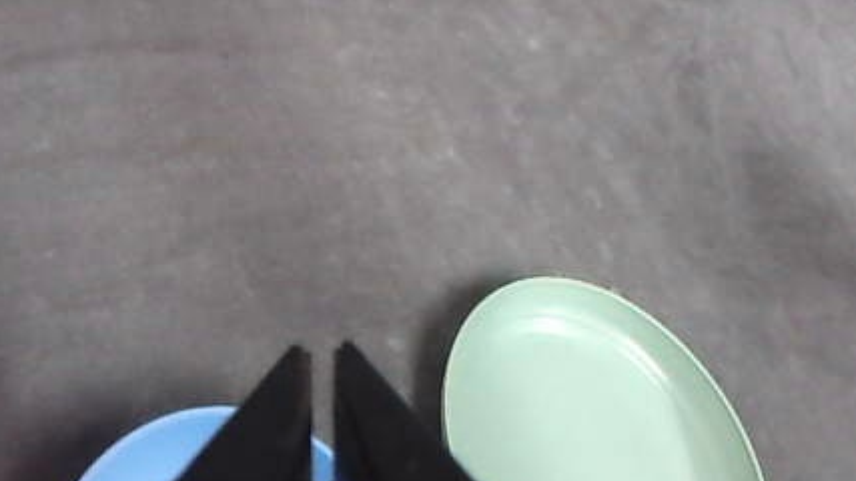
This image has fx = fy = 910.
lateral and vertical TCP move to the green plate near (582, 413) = right: 139mm, down: 234mm
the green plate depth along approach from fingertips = 308mm
